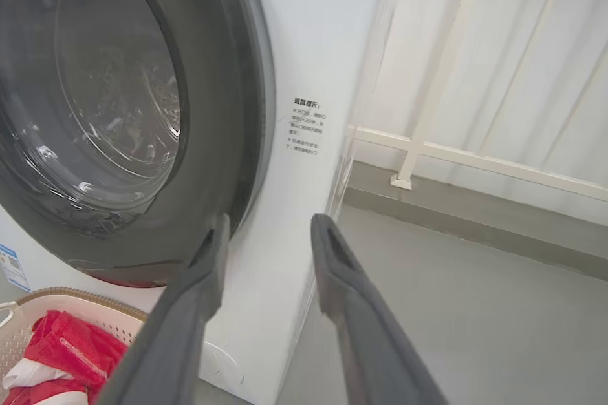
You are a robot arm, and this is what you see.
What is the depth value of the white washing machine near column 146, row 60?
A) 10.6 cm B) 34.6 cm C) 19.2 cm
B

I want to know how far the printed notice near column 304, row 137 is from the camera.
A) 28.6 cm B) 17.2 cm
A

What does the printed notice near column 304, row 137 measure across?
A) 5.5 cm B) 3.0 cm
B

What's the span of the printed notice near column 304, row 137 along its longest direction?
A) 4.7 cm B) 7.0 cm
A

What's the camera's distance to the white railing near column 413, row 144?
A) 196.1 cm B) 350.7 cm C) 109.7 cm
C

